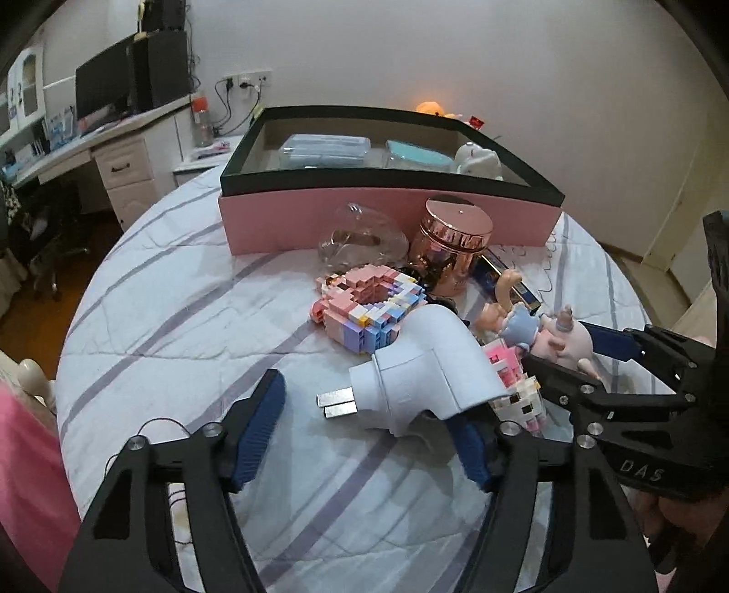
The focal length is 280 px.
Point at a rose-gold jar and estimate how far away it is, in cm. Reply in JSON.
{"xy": [451, 242], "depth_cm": 14.8}
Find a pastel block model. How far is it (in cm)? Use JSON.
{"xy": [369, 306], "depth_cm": 13.4}
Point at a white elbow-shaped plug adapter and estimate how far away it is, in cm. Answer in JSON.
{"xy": [424, 365], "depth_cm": 9.5}
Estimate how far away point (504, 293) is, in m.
0.136
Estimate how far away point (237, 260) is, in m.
0.175
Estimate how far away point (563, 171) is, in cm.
128.3
